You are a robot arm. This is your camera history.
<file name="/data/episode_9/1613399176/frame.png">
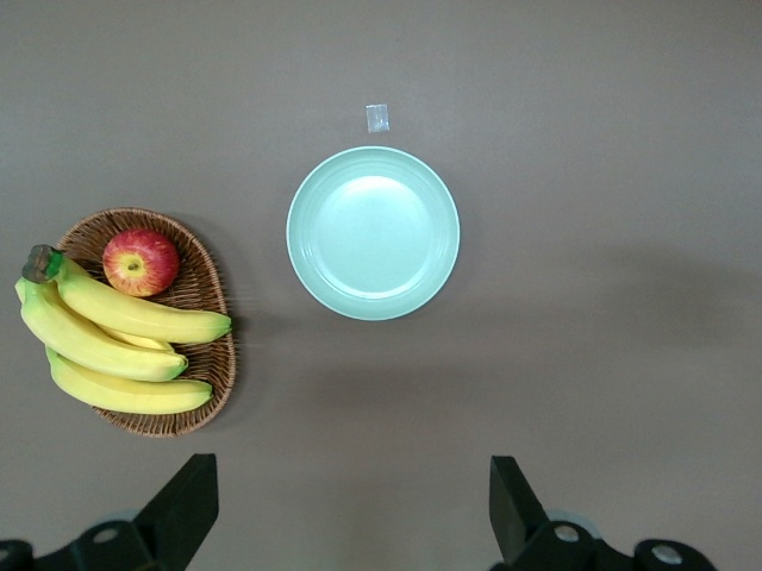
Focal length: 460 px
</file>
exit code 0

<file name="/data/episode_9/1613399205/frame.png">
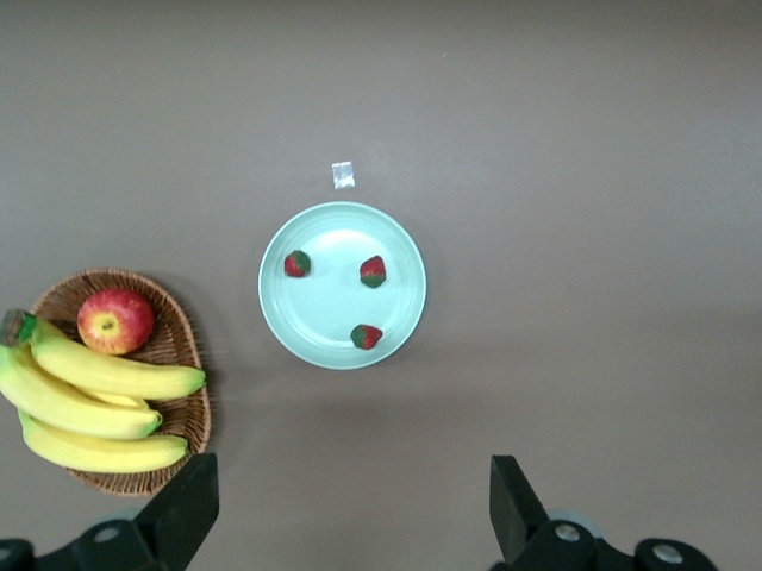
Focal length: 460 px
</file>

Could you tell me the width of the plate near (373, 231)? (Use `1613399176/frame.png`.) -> 7.8 inches
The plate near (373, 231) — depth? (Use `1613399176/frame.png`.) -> 21.4 inches
